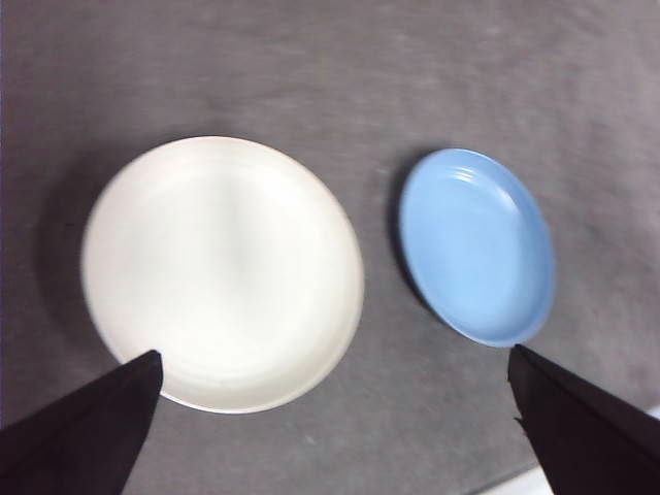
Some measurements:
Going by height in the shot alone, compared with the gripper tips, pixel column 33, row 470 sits lower.
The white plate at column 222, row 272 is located 25 cm from the end effector's fingertips.
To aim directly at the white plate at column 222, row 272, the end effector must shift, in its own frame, down.
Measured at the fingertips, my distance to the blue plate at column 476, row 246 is 39 cm.
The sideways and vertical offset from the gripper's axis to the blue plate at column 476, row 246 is 14 cm to the right and 10 cm down.
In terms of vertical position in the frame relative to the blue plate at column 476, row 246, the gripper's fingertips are further down.
